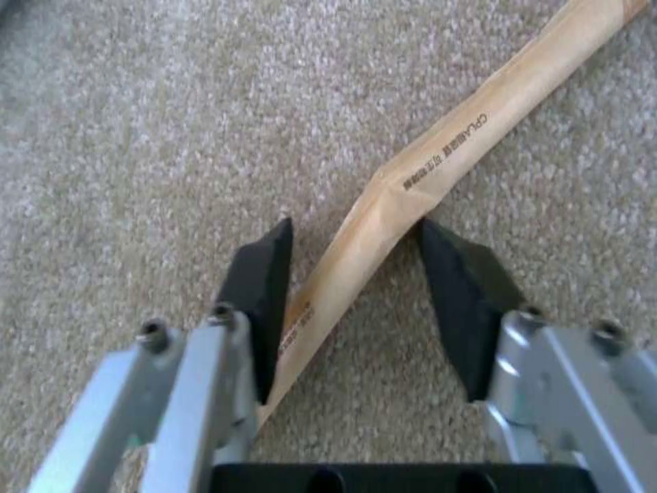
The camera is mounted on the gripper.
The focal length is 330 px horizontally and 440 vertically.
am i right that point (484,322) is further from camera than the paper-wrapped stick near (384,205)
no

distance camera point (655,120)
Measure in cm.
11.5 cm

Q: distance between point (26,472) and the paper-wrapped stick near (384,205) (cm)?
14.7 cm

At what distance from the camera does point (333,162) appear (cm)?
12.9 cm

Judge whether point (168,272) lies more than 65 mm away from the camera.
yes

